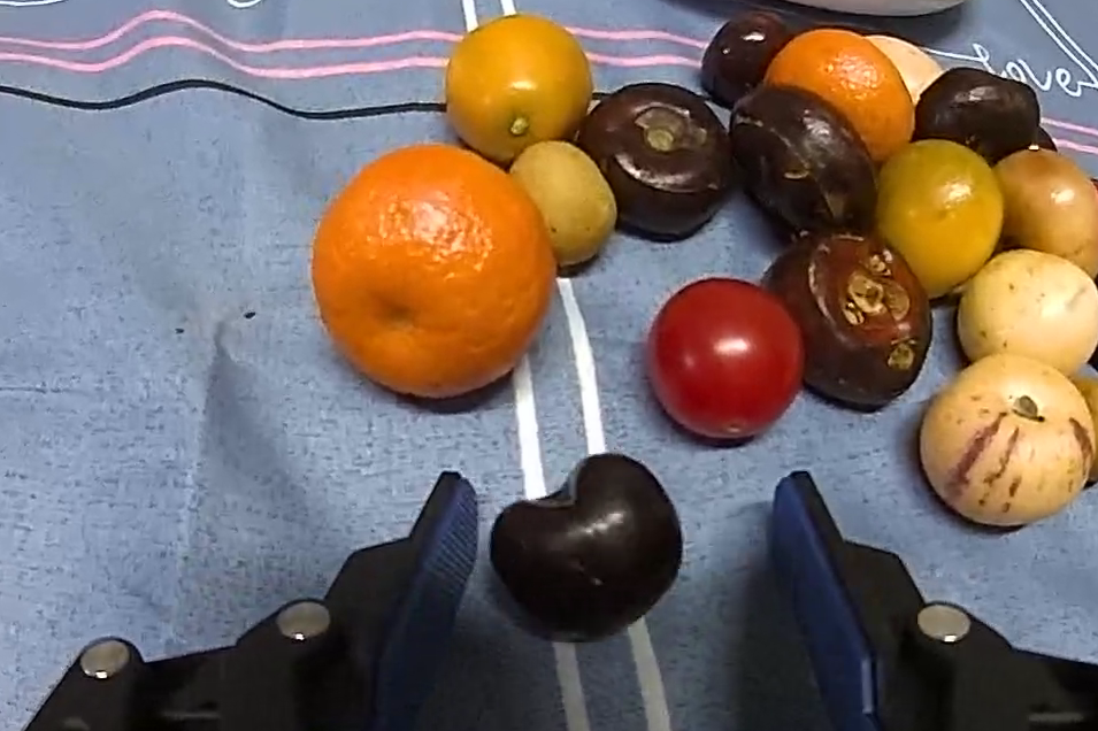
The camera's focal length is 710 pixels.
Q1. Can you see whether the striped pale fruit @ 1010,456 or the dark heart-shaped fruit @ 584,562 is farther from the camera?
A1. The striped pale fruit

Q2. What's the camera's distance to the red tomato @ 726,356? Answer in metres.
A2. Roughly 0.131 metres

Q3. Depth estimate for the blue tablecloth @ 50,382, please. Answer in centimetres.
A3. Roughly 11.3 centimetres

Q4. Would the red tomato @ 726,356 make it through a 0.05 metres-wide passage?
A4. Yes

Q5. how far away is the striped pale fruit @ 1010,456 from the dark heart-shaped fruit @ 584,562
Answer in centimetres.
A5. Roughly 8.7 centimetres

